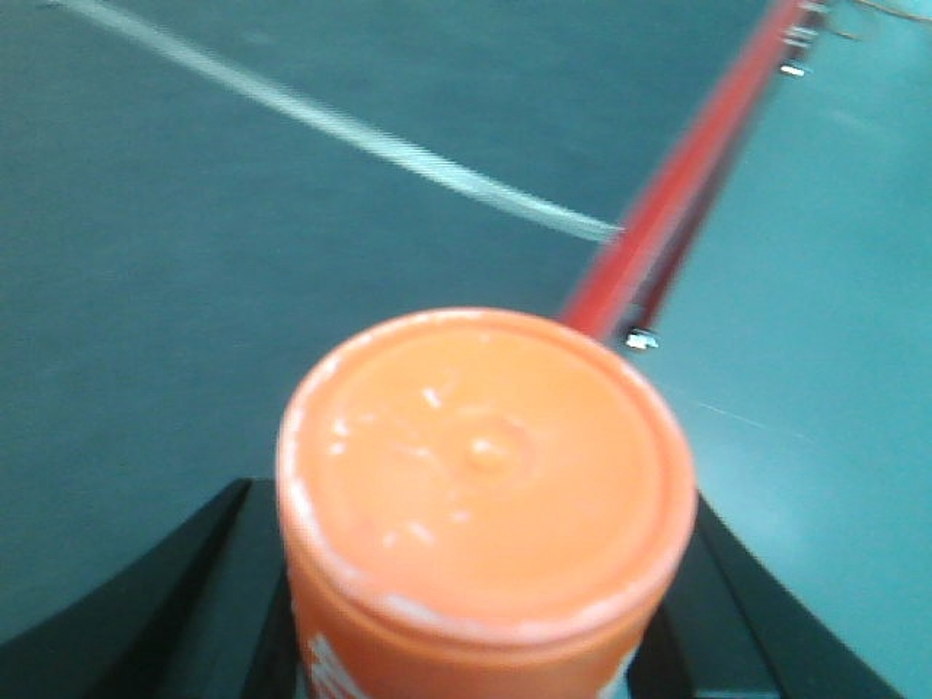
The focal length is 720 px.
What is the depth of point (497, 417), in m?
0.092
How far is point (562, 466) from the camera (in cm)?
8.7
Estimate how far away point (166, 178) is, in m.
0.610
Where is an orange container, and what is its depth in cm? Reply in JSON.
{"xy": [487, 488], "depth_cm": 8.4}
